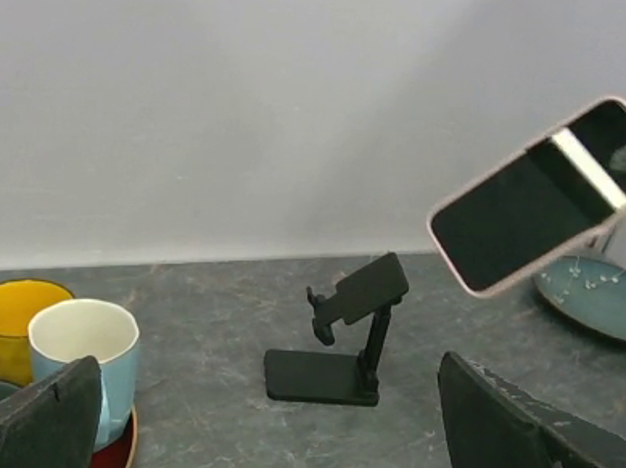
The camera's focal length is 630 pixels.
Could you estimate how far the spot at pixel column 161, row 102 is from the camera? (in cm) 72.9 cm
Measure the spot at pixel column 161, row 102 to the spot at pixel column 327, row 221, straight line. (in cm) 28.5 cm
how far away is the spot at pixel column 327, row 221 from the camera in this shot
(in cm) 89.1 cm
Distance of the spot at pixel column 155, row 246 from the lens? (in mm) 813 mm
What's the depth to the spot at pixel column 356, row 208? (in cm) 89.9 cm
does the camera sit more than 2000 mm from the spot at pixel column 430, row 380 No
